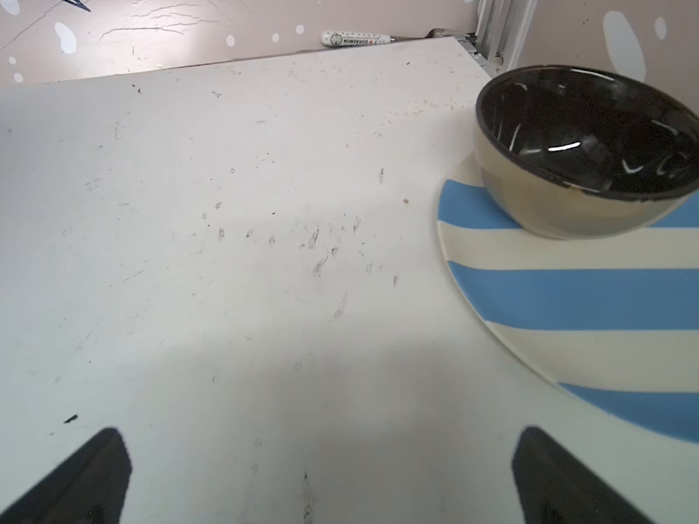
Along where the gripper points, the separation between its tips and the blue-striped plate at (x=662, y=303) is 0.103 m.
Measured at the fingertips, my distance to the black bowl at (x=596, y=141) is 0.234 m.
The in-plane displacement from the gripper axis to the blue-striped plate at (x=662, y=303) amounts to 0.177 m right and 0.036 m down.
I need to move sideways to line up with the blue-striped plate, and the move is 0.177 m right.
